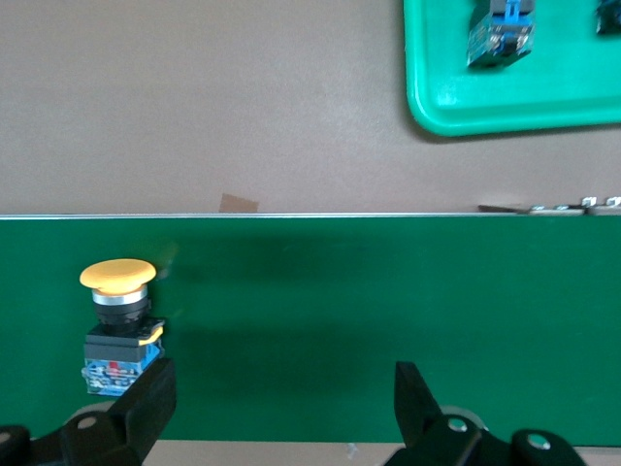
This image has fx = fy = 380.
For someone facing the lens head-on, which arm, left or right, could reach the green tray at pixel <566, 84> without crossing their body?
left
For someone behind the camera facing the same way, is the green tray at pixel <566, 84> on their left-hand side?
no
